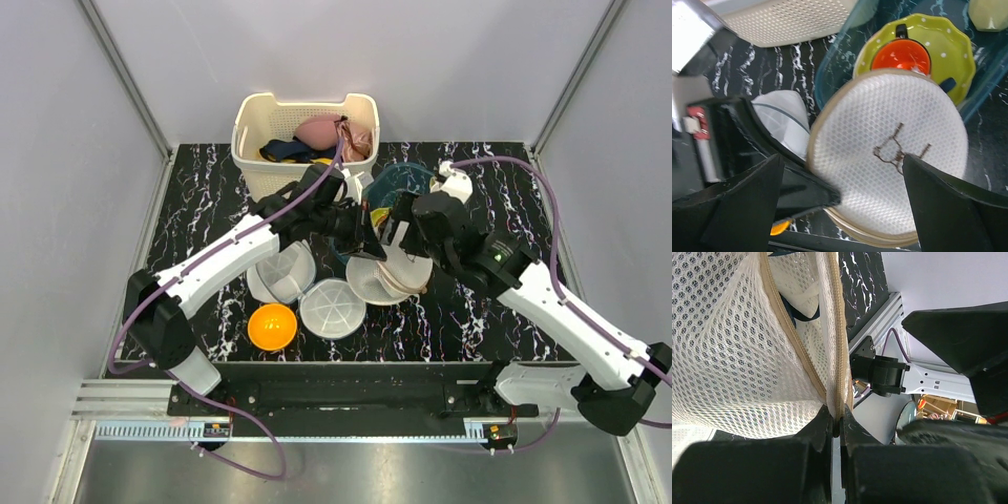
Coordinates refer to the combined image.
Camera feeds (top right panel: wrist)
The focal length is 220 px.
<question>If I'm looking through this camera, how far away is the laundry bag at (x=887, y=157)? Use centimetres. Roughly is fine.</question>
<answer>19 cm.</answer>
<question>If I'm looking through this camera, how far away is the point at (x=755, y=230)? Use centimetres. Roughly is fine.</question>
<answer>10 cm.</answer>
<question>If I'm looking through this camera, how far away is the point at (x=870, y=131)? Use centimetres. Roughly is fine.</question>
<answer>18 cm.</answer>
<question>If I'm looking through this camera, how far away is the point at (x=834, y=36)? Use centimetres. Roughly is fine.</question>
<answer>49 cm.</answer>
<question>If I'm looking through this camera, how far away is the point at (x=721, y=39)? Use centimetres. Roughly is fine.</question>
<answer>14 cm.</answer>
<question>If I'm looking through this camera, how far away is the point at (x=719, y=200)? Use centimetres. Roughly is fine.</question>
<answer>8 cm.</answer>
